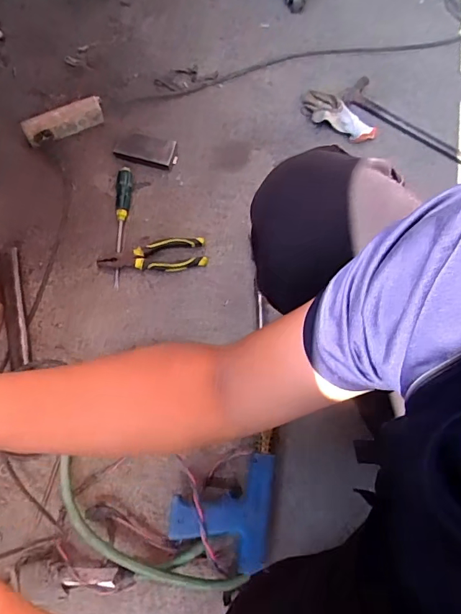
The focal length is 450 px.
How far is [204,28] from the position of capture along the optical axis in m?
1.029

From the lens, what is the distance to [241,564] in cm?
66.7

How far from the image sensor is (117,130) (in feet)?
2.980

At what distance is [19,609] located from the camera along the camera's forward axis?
0.294m

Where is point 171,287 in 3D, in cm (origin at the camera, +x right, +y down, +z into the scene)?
(-10.8, -3.5, 84.1)

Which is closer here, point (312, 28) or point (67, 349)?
point (67, 349)

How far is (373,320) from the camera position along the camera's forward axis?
291 mm

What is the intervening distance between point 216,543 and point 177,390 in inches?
17.79

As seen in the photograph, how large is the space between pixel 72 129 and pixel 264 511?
0.793 metres

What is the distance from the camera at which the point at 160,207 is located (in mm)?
879

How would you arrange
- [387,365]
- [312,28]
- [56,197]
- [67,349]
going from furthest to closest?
1. [312,28]
2. [56,197]
3. [67,349]
4. [387,365]

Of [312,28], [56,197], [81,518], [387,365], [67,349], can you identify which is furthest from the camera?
[312,28]

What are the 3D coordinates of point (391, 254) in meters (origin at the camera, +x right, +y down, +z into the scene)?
(0.103, -0.034, 0.289)

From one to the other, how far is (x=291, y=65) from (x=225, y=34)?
18.2cm

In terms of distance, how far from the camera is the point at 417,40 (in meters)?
0.989

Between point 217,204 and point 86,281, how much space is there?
0.288 metres

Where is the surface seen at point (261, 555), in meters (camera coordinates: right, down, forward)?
(0.047, 0.370, 0.673)

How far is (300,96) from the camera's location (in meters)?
0.975

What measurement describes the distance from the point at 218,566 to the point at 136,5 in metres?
1.155

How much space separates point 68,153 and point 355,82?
609mm

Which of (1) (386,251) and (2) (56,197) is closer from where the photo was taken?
(1) (386,251)

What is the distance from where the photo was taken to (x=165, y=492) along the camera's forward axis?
2.415 feet

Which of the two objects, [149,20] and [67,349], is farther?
[149,20]
